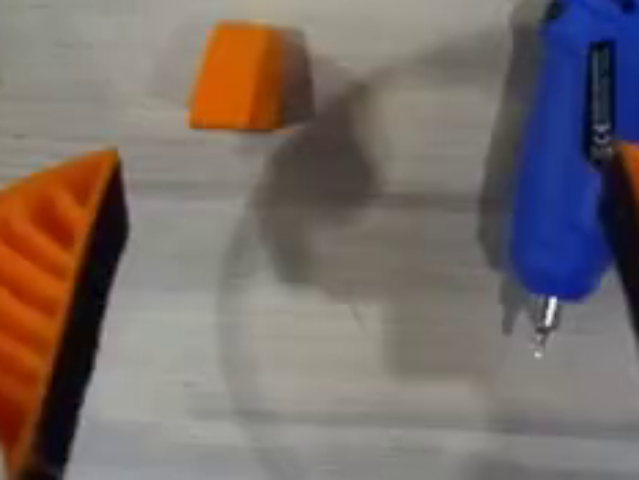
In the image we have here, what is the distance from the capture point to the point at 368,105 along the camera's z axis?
405mm

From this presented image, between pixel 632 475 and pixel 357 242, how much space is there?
145 millimetres

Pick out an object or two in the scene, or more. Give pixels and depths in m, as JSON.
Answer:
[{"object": "blue screwdriver", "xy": [626, 34], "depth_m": 0.356}]

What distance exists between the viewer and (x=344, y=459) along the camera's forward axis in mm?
421

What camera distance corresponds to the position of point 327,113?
406mm

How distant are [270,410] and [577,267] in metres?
0.139

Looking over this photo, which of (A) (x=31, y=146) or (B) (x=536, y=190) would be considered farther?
(A) (x=31, y=146)

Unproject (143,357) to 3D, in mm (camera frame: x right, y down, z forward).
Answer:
(-72, 48, 422)

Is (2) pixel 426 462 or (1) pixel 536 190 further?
(2) pixel 426 462

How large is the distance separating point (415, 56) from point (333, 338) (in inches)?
4.73

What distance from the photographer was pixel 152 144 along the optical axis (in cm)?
41.2

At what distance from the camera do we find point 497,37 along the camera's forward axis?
399 mm

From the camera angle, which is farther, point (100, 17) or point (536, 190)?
point (100, 17)

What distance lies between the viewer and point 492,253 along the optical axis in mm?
408

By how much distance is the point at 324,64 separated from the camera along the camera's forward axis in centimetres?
40.4

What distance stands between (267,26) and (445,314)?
13.8cm

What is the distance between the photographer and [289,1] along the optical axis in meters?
0.402

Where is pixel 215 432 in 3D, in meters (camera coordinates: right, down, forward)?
(-0.042, 0.078, 0.423)
